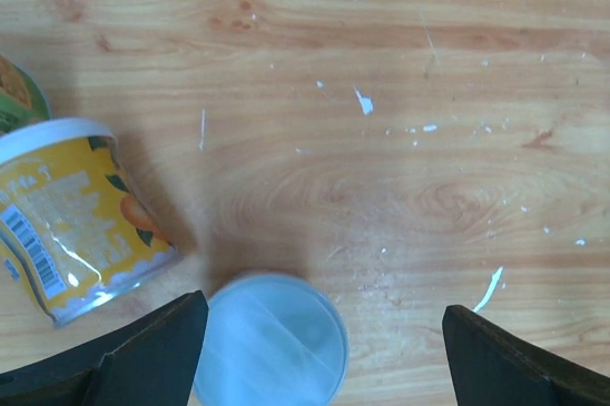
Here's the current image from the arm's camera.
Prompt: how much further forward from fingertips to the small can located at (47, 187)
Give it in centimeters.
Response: 4.4

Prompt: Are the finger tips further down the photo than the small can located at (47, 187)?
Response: yes

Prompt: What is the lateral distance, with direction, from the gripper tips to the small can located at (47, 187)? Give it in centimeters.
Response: left: 10.8

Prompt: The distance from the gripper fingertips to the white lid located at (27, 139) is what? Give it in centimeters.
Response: 13.2

